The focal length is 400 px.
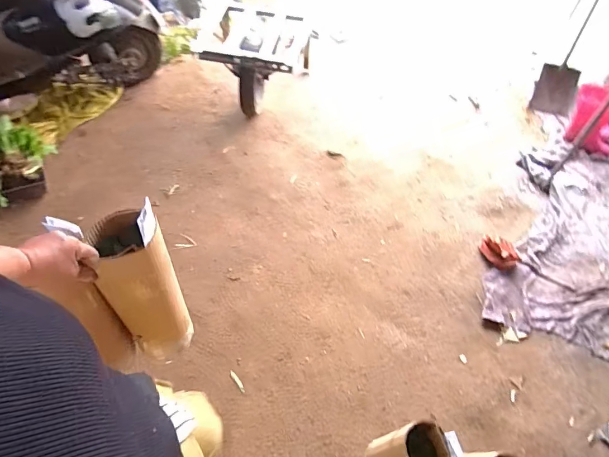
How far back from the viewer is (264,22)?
2.205 meters

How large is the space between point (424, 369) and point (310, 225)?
72.3cm

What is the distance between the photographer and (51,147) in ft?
5.807

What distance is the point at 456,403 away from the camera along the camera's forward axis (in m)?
1.294

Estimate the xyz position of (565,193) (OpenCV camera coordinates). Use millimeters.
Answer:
(1143, -156, 1747)

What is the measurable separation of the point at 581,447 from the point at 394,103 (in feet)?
6.083

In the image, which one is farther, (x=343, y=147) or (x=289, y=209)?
(x=343, y=147)

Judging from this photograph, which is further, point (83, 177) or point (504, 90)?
point (504, 90)

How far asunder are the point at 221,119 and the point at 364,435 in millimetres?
1622

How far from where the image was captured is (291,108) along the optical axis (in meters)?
2.135

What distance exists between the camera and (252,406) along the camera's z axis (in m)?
1.268

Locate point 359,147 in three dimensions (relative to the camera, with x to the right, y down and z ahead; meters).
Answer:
(0.276, -0.407, 1.996)

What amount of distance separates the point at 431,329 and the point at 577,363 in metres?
0.480

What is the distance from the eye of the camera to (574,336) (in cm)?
139.5

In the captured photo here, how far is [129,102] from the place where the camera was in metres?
2.081

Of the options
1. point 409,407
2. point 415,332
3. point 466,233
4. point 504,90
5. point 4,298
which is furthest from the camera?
point 504,90

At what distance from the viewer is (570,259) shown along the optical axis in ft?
5.184

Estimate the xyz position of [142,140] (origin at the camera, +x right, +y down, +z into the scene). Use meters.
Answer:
(-0.799, -0.433, 1.961)

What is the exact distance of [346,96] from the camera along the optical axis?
2.309 meters

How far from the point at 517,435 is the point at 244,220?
4.062 ft

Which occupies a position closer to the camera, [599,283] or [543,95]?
[599,283]

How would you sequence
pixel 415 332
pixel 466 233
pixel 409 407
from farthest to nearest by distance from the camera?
1. pixel 466 233
2. pixel 415 332
3. pixel 409 407

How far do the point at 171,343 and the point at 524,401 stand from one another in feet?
3.789
